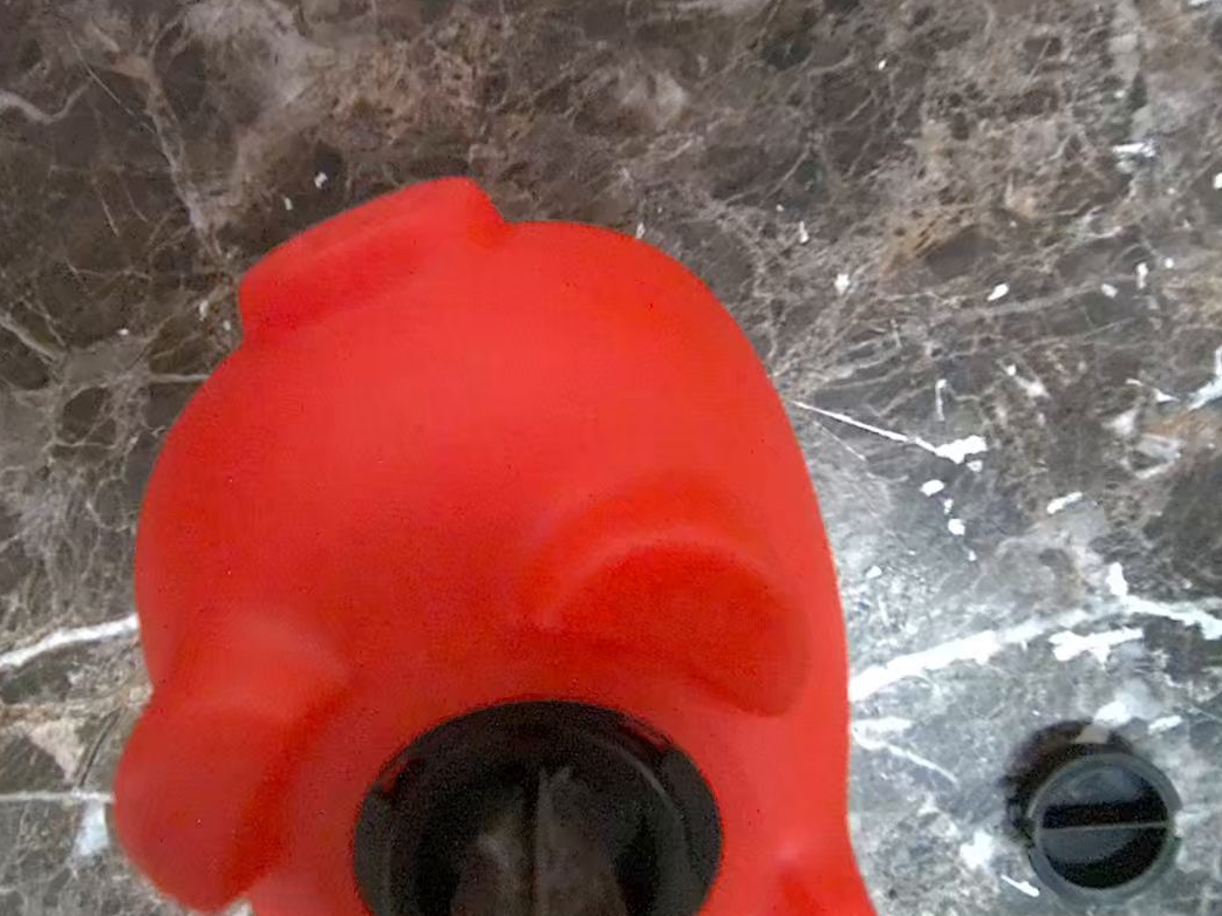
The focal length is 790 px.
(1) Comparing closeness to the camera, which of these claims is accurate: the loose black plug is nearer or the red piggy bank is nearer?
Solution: the red piggy bank is nearer
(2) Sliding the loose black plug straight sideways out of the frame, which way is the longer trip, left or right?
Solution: left
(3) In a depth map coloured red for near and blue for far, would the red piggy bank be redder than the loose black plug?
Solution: yes
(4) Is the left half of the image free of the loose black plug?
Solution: yes
